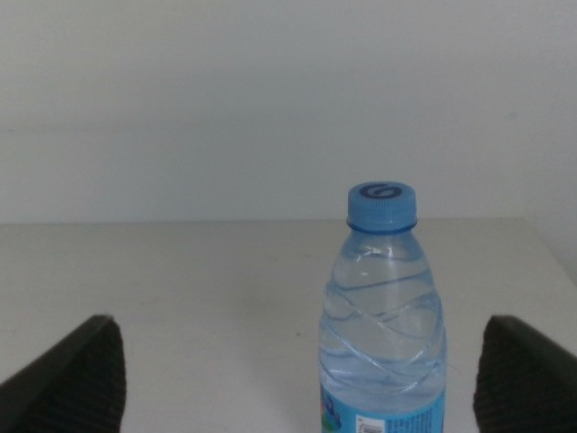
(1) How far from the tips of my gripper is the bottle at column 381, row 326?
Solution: Approx. 16.6 cm
